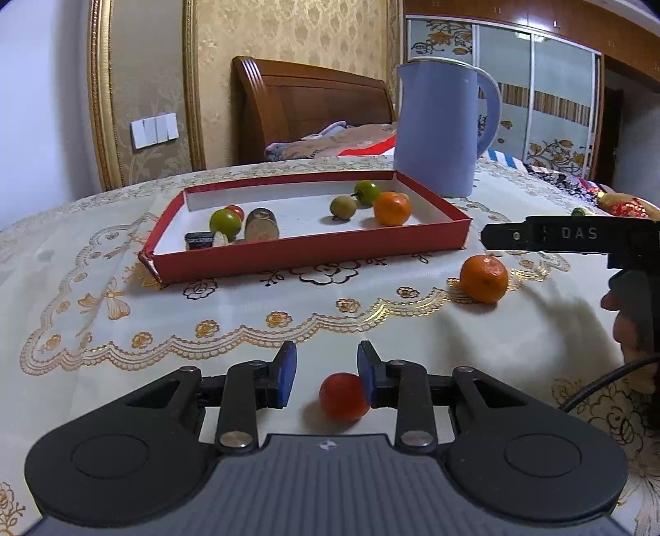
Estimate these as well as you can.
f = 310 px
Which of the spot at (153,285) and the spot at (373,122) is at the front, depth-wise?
spot at (153,285)
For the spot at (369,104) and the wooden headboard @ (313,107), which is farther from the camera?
spot at (369,104)
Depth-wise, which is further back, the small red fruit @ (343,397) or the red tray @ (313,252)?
red tray
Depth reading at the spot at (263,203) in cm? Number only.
41.9
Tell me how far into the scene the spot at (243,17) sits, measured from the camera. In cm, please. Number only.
96.9
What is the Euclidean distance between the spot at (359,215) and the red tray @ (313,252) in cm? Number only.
13.1
